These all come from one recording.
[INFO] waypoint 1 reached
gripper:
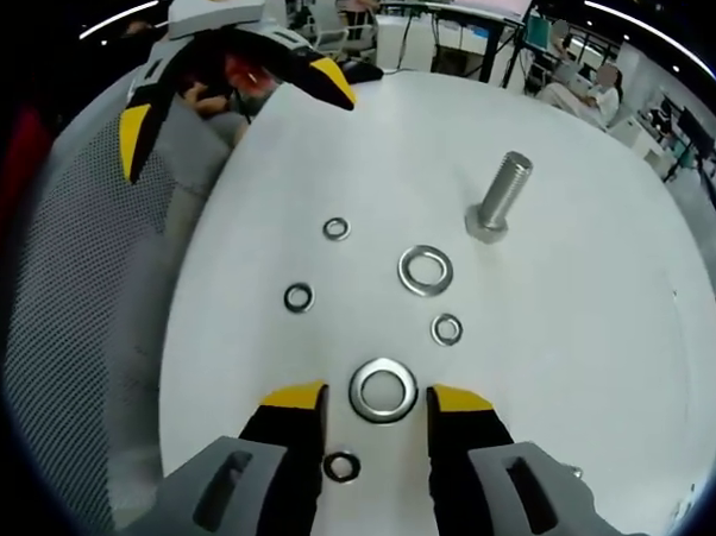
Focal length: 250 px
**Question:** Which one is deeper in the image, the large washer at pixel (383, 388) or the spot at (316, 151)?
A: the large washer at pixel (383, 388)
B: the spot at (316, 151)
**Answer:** B

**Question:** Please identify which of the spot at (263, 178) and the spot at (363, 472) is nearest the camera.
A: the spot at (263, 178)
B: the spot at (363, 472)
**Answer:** B

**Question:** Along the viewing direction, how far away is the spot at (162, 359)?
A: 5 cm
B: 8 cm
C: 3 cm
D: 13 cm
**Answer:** D

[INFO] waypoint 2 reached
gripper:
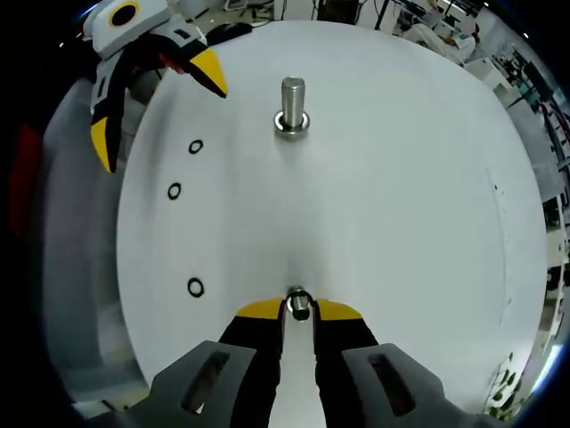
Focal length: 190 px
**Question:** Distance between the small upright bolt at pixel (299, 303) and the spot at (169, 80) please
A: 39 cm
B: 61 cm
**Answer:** A

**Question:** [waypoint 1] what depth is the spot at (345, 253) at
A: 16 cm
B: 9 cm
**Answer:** A

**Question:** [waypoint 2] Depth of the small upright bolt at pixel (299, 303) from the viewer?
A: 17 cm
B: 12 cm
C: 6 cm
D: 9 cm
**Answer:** B

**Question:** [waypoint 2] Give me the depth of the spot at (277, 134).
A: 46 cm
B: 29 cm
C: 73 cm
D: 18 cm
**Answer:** D

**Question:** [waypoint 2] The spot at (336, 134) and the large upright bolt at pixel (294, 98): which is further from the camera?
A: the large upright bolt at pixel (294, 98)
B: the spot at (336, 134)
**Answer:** B

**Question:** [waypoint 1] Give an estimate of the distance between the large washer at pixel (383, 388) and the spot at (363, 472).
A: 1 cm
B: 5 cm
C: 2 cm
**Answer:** B

